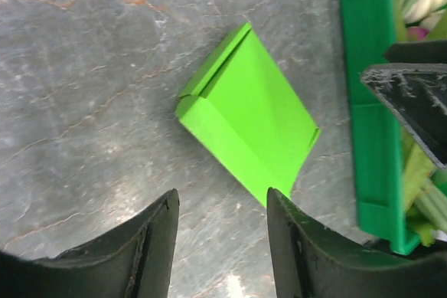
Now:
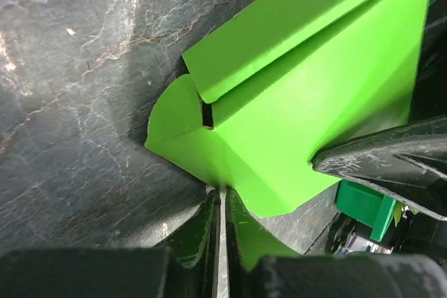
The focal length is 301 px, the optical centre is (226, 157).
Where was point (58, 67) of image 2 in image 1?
[127, 77]
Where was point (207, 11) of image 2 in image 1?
[194, 59]
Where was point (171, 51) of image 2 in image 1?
[176, 76]
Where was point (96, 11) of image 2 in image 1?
[142, 58]
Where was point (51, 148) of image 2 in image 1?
[123, 109]
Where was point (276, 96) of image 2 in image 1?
[222, 86]
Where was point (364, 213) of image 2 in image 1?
[382, 227]
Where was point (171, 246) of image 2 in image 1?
on the gripper
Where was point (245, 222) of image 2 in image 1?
on the gripper
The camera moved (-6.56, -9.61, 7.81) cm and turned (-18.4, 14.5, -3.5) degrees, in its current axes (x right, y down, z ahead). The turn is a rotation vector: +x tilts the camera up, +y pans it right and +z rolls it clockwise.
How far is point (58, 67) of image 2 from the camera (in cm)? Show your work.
Same point in image 1: (127, 77)
Lens distortion: small
Without the rotation = (127, 77) rotated by (18.4, -14.5, 3.5) degrees = (15, -74)
Parallax in y = -74 - 67 = -141 px
Pixels from centre = -74 - 157 = -231 px
Depth = (focal length · move down - pixels from centre · move ahead) / parallax = (301 · (-9.61) - (-231) · 7.81) / (-141) = (-2892.61 - (-1804.11)) / (-141) = -1088.5 / (-141) = 7.7 cm
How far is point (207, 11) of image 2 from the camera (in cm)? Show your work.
Same point in image 1: (194, 59)
Lens distortion: small
Without the rotation = (194, 59) rotated by (18.4, -14.5, 3.5) degrees = (109, -83)
Parallax in x = 109 - 207 = -98 px
Pixels from centre = 109 - 226 = -117 px
Depth = (focal length · move right - pixels from centre · move ahead) / parallax = (301 · (-6.56) - (-117) · 7.81) / (-98) = (-1974.56 - (-913.77)) / (-98) = -1060.79 / (-98) = 10.8 cm
